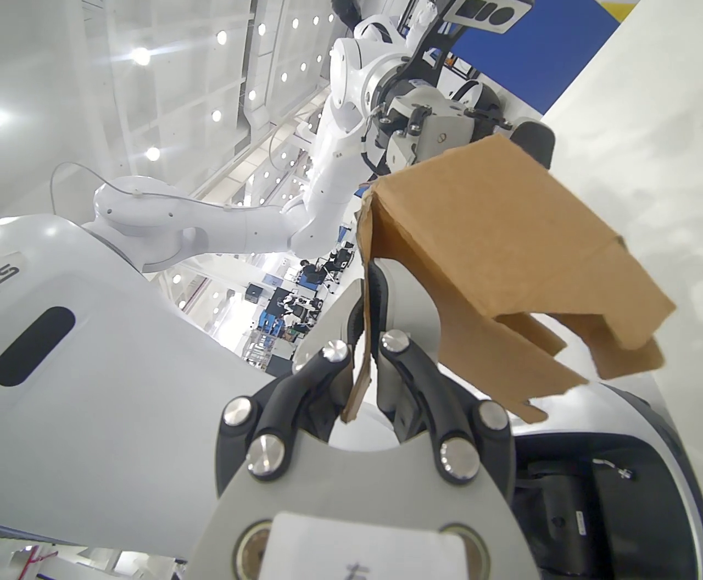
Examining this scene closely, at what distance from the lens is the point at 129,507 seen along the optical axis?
0.646 feet

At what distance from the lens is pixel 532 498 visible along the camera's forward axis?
1.765ft

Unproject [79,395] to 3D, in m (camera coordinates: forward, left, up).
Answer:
(0.194, 0.229, -0.095)

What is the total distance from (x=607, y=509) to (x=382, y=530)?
28.34 inches

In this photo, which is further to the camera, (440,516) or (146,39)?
(146,39)

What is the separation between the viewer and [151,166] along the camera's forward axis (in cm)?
439.4

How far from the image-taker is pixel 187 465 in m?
0.227

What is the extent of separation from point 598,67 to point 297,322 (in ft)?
19.806

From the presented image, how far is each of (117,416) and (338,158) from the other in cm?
37.9

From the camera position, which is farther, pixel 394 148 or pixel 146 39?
pixel 146 39

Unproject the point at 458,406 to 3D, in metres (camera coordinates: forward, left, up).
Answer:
(0.066, -0.025, -0.032)

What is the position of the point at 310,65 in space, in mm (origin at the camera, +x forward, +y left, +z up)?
(6260, 1231, 5160)

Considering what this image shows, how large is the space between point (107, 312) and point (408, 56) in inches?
15.03

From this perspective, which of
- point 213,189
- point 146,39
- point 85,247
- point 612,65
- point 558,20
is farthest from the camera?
point 213,189

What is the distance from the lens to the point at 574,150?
369 mm

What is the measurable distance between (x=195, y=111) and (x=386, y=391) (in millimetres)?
6282

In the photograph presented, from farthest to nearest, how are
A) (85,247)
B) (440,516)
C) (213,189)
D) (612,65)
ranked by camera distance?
(213,189) → (612,65) → (85,247) → (440,516)

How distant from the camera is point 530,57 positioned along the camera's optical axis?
0.996 meters

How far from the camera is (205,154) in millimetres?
5381

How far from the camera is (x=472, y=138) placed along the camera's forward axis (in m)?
0.232

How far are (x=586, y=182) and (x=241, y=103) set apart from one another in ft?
23.047

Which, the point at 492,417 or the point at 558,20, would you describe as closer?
the point at 492,417

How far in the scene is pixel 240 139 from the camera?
5.903 meters
